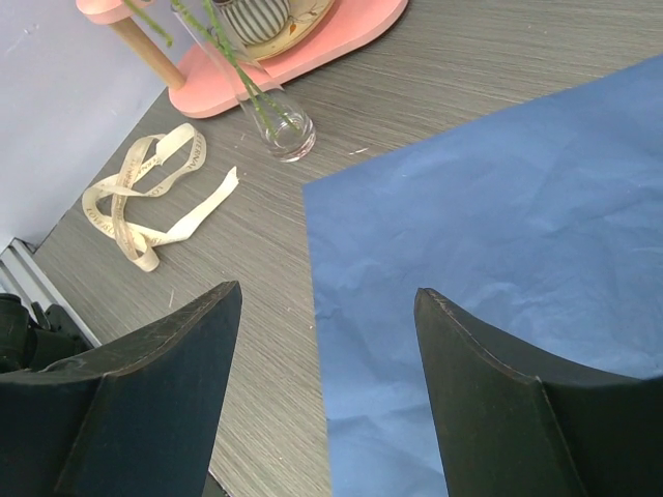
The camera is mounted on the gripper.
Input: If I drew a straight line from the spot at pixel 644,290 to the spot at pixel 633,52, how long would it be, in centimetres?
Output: approx. 24.9 cm
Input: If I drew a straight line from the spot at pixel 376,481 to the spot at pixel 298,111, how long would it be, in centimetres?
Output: approx. 39.8 cm
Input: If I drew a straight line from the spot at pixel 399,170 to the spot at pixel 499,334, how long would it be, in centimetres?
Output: approx. 37.0 cm
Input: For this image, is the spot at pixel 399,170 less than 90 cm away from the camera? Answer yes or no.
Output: yes
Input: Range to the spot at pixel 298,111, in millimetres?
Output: approx. 488 mm
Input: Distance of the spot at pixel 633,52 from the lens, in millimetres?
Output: approx. 401 mm
